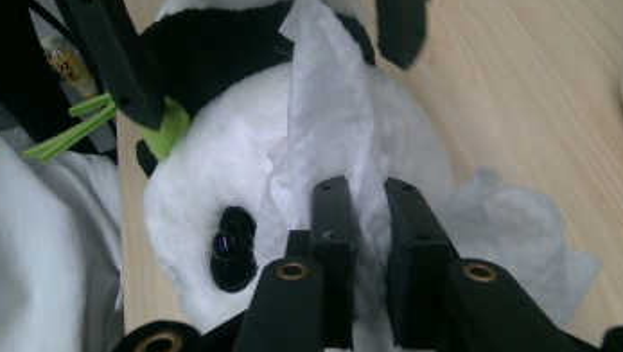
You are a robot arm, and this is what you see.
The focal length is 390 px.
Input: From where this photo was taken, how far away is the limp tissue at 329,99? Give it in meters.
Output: About 0.084 m from the camera.
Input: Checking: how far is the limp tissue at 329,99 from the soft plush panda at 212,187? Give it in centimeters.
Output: About 5.6 cm apart.
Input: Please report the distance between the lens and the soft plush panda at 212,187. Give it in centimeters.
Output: The soft plush panda at 212,187 sits about 12.3 cm away.
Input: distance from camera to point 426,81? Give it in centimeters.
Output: I'd say 27.9 cm.
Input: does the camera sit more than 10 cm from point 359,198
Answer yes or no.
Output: No.
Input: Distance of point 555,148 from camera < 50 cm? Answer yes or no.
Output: Yes.
